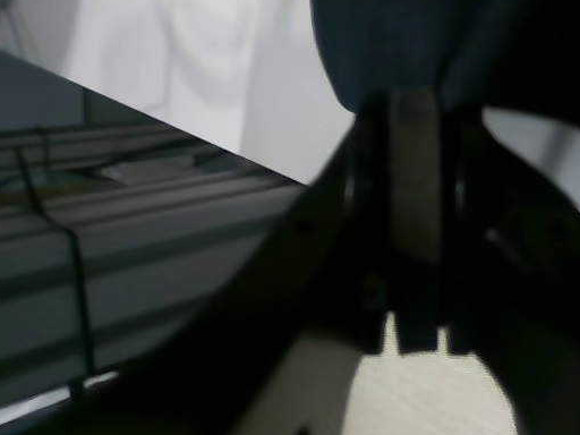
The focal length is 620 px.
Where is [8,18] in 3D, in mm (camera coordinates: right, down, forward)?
(-241, -177, 602)

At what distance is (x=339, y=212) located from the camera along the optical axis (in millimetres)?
84

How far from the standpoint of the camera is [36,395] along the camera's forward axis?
313mm

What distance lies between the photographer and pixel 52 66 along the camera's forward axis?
0.546m

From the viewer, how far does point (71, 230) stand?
314 mm

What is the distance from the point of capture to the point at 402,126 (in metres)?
0.097

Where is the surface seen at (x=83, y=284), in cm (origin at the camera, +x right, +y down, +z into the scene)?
(-9.0, 2.9, 31.3)

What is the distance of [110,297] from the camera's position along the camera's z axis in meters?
0.321

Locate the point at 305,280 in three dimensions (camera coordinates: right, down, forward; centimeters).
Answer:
(0.2, 0.7, 7.4)

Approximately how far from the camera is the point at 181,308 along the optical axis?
343 mm

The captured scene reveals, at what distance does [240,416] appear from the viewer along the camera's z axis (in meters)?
0.058

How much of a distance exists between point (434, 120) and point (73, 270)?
9.72 inches

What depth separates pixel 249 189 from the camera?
370 mm
